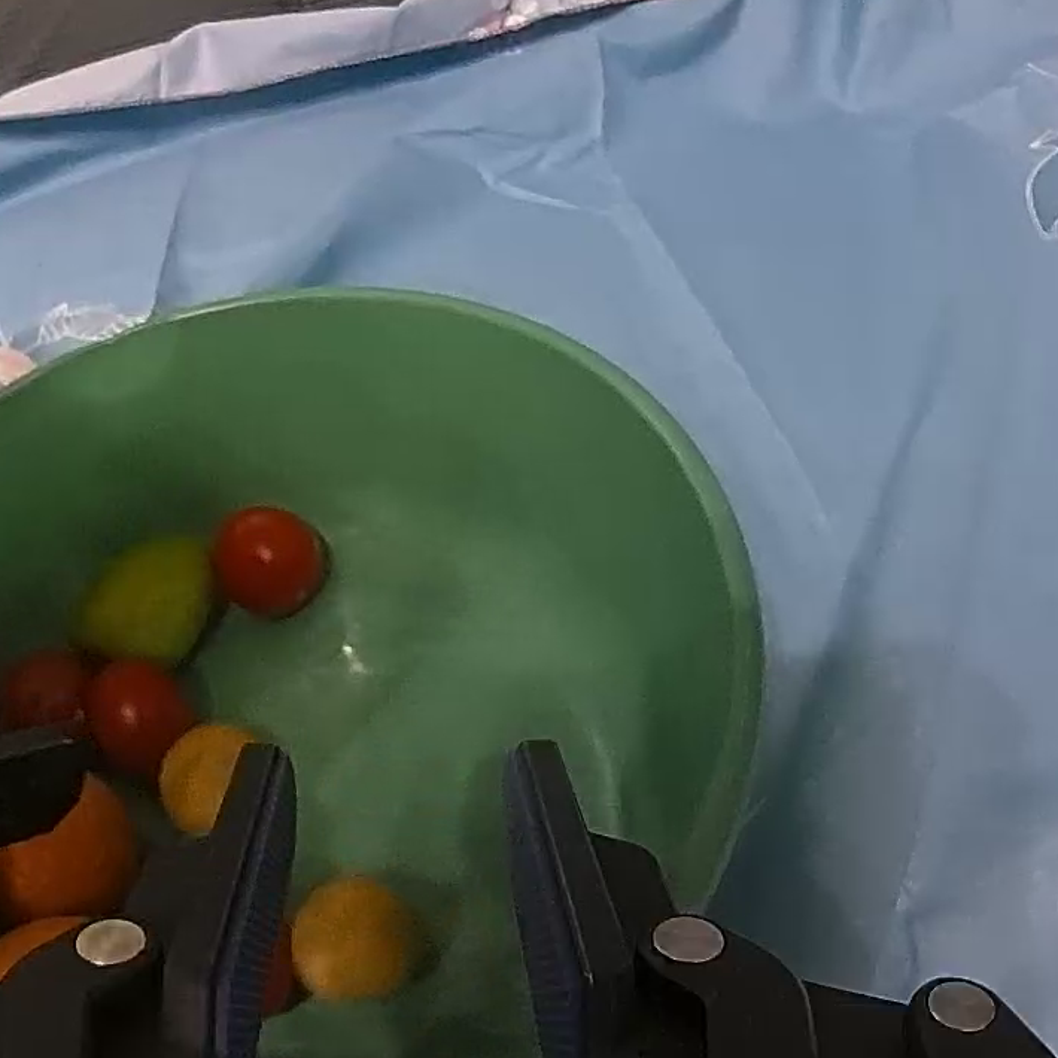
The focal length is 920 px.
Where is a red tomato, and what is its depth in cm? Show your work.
Pixel: (265, 555)
Edges: (226, 519), (309, 601)
Span in the image = √((309 − 226)² + (601 − 519)²) = 117 px
True span ≈ 3.1 cm
Distance = focal length × true span ÷ span in the image = 920 × 3.1 ÷ 117 = 24.4 cm
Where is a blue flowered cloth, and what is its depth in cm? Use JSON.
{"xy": [1003, 265], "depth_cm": 32.7}
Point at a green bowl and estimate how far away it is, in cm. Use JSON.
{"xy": [531, 541], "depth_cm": 21.5}
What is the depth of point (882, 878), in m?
0.171
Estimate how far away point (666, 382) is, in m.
0.293
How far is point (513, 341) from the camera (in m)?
0.194
